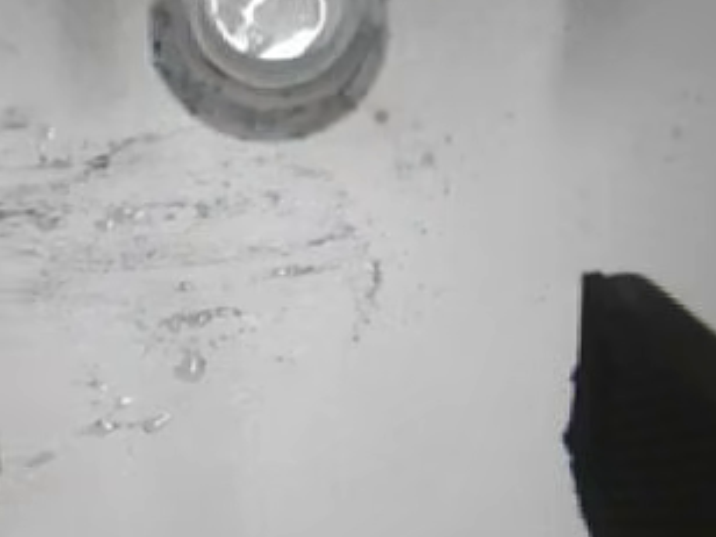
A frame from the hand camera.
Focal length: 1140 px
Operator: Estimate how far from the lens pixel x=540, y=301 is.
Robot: 6.9 in
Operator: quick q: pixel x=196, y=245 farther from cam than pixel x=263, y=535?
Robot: no
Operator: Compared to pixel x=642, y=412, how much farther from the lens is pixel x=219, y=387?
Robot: 3.2 in
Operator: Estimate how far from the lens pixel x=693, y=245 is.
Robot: 6.6 in
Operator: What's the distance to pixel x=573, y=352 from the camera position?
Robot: 7.1 in
